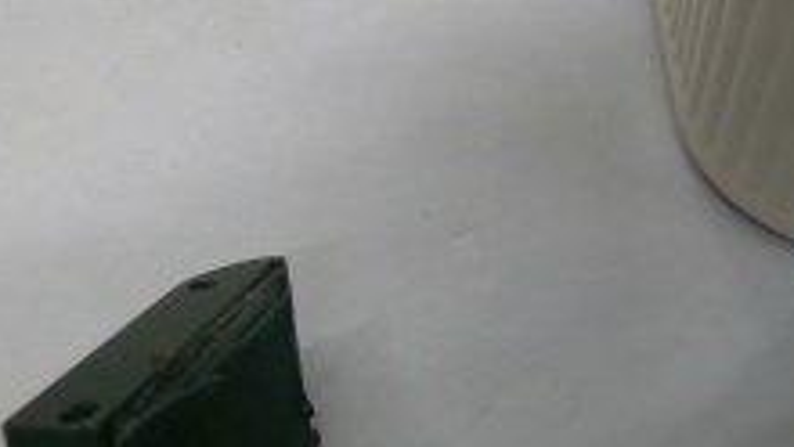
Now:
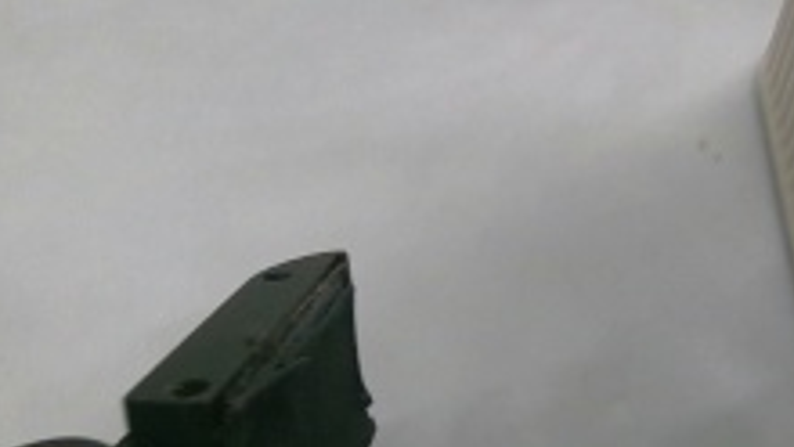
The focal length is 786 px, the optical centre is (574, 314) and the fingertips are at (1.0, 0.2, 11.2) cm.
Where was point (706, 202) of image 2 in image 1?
[573, 16]
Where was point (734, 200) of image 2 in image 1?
[605, 12]
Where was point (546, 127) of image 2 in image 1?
out of view
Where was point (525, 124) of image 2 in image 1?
out of view
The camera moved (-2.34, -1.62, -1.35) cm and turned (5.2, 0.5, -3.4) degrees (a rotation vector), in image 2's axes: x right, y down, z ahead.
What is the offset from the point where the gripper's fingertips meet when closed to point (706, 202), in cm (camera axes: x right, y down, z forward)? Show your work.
Same point in image 1: (573, 16)
Lens distortion: small
With the camera's turn undone = (573, 16) rotated by (-5.2, -0.5, 3.4) degrees = (581, 95)
Parallax in x = 581 − 706 = -125 px
Pixels from centre = 581 − 574 = 7 px
Depth = (focal length × move right − pixels from centre × move ahead) ÷ parallax = (786 × (-2.34) − 7 × (-1.35)) ÷ (-125) = (-1839.24 − (-9.45)) ÷ (-125) = -1829.79 ÷ (-125) = 14.6 cm
Right of the camera = (x − centre x) × depth ÷ focal length = (706 − 574) × 14.6 ÷ 786 = 2.5 cm
Down from the camera = (y − centre y) × depth ÷ focal length = (202 − 314) × 14.6 ÷ 786 = -2.1 cm
Offset = (right, down, depth) − fingertips = (2.5, -2.1, 14.6) − (1.0, 0.2, 11.2) = (1.5, -2.3, 3.4) cm
Is that point where the fingertips would close? no
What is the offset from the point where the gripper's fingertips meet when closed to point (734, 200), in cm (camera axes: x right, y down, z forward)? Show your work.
Same point in image 1: (605, 12)
Lens distortion: small
With the camera's turn undone = (605, 12) rotated by (-5.2, -0.5, 3.4) degrees = (613, 93)
Parallax in x = 613 − 734 = -121 px
Pixels from centre = 613 − 574 = 39 px
Depth = (focal length × move right − pixels from centre × move ahead) ÷ parallax = (786 × (-2.34) − 39 × (-1.35)) ÷ (-121) = (-1839.24 − (-52.65)) ÷ (-121) = -1786.59 ÷ (-121) = 14.8 cm
Right of the camera = (x − centre x) × depth ÷ focal length = (734 − 574) × 14.8 ÷ 786 = 3.0 cm
Down from the camera = (y − centre y) × depth ÷ focal length = (200 − 314) × 14.8 ÷ 786 = -2.1 cm
Offset = (right, down, depth) − fingertips = (3.0, -2.1, 14.8) − (1.0, 0.2, 11.2) = (2.0, -2.3, 3.6) cm
Is that point where the fingertips would close? no
